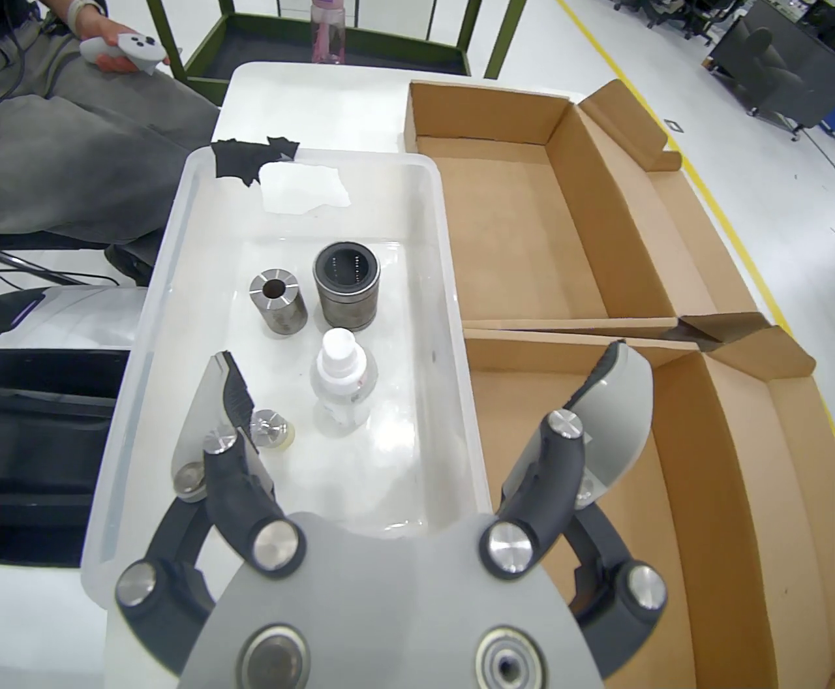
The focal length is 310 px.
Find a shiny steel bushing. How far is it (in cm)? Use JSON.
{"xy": [274, 290], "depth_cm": 25.9}
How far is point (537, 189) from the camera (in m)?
0.401
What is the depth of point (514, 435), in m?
0.273
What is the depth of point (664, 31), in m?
2.740
